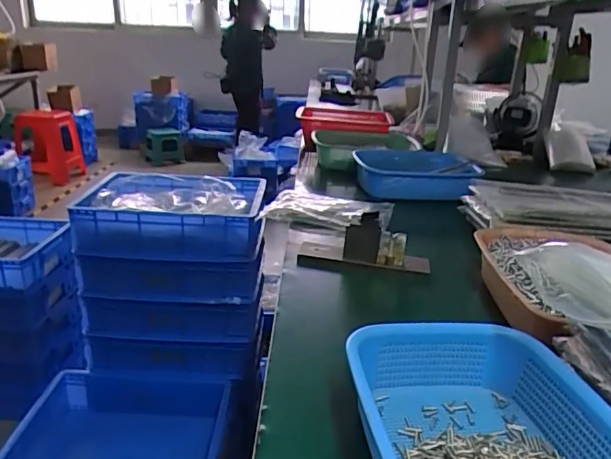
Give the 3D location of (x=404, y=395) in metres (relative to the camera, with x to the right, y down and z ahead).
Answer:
(0.102, 0.171, 0.529)

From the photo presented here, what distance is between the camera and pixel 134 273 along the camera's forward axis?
44.34 inches

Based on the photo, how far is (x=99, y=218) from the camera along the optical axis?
43.39 inches

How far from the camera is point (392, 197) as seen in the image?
1150 mm

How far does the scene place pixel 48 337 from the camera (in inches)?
56.49

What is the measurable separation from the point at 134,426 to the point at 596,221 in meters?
1.083

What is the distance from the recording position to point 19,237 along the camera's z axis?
155.7 cm

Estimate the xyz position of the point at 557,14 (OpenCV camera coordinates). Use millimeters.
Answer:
(630, -537, 1283)

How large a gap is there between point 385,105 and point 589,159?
0.755m

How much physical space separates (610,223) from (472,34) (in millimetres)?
1637

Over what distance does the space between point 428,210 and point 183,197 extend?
601mm

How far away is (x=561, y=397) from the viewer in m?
0.478

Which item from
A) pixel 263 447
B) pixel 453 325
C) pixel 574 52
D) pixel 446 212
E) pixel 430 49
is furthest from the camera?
pixel 430 49

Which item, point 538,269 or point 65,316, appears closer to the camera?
point 538,269

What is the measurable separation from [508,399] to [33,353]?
131.9 cm

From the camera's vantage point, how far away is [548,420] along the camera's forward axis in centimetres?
48.3

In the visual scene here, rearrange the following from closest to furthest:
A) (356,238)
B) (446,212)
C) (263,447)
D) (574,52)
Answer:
(263,447) < (356,238) < (446,212) < (574,52)

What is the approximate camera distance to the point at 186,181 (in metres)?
1.333

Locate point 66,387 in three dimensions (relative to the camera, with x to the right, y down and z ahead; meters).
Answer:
(-0.566, 0.373, 1.209)

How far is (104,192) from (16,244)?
556 millimetres

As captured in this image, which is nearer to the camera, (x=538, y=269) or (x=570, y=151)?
(x=538, y=269)

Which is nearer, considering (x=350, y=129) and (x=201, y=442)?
(x=201, y=442)

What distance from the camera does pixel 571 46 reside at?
1354 millimetres
